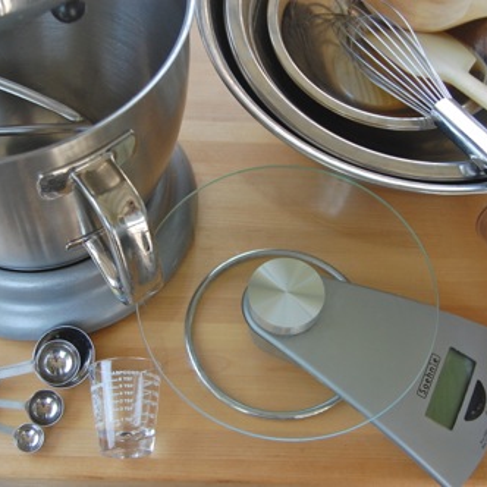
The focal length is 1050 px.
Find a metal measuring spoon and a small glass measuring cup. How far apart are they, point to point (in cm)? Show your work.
Metal measuring spoon: at (46, 363), depth ≈ 65.6 cm
Small glass measuring cup: at (125, 405), depth ≈ 64.6 cm
Difference across the image ≈ 5.7 cm
Depth difference = 65.6 − 64.6 = 1.0 cm
Total distance = √(difference across the image² + depth difference²) = √(5.7² + 1.0²) = 5.8 cm
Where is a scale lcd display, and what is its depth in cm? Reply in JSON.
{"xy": [451, 389], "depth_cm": 64.0}
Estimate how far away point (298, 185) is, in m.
0.70
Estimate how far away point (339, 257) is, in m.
0.68
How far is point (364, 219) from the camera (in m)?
0.69
